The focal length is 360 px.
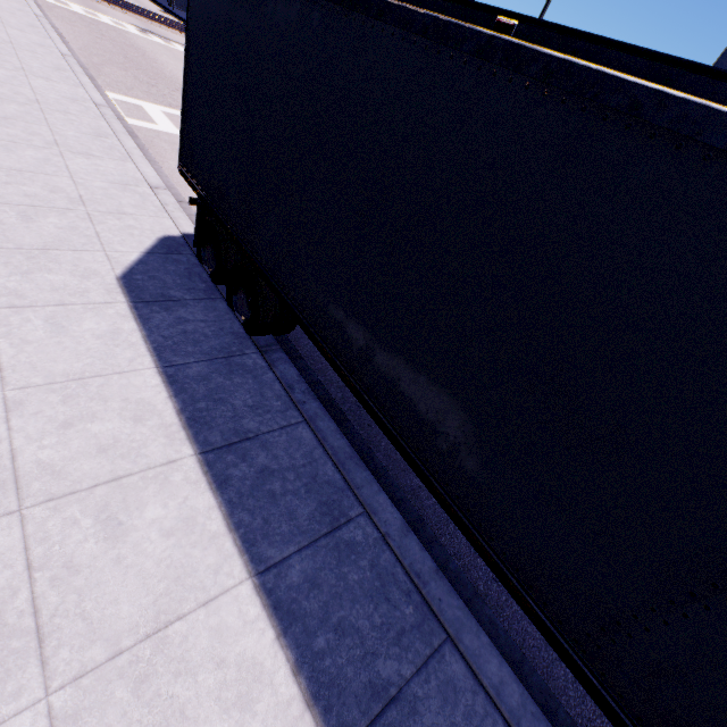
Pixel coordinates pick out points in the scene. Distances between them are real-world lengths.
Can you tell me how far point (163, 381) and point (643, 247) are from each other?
168 inches

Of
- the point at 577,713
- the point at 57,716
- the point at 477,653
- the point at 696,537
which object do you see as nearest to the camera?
the point at 696,537

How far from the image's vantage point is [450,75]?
2.30 metres

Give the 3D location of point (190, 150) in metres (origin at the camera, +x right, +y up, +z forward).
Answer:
(-2.63, 3.24, 5.52)

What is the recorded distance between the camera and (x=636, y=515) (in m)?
1.94

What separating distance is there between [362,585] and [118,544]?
78.2 inches

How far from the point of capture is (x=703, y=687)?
185cm

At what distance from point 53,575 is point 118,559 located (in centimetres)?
37

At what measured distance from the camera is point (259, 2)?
3635 mm

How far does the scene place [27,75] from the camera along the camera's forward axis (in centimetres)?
945

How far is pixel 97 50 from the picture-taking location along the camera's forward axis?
15.5 m

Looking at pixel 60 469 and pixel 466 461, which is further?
pixel 60 469

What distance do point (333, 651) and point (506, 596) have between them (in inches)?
83.2

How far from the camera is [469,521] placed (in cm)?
276

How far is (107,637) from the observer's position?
2371 millimetres

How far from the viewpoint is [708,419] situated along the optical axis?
65.6 inches

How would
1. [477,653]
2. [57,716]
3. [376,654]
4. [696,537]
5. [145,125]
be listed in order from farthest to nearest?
[145,125]
[477,653]
[376,654]
[57,716]
[696,537]

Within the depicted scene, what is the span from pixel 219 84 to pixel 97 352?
3.57 metres

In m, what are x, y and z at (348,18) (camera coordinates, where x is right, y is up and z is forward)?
(-0.12, 2.69, 2.83)

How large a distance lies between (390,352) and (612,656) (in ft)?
7.90

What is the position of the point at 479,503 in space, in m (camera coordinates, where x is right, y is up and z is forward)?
(0.86, -1.03, 2.68)

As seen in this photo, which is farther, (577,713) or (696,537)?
(577,713)

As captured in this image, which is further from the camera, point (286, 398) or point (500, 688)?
point (286, 398)
